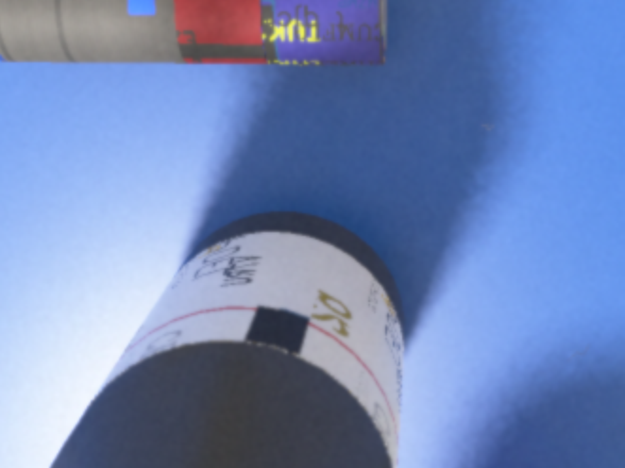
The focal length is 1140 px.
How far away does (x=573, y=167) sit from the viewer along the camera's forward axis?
8.78 inches

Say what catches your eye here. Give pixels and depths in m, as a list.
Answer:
- battery [185, 4]: 0.200 m
- bottle [238, 444]: 0.148 m

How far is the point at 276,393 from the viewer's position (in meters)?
0.154

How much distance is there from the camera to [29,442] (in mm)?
251

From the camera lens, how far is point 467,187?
226 mm

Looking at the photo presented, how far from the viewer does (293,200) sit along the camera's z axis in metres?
0.231
